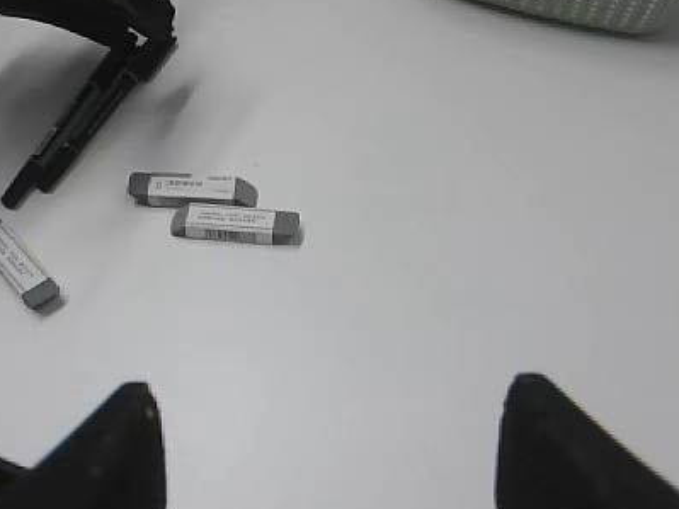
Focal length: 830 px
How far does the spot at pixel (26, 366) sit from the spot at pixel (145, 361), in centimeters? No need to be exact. 5 centimeters
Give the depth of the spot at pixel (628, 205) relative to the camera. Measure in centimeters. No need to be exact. 43 centimeters
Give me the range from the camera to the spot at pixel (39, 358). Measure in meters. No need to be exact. 0.37 meters
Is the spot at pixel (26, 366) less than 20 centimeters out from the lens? No
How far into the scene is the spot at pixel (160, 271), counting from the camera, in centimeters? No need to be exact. 40 centimeters
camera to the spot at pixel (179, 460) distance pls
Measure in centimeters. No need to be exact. 34 centimeters
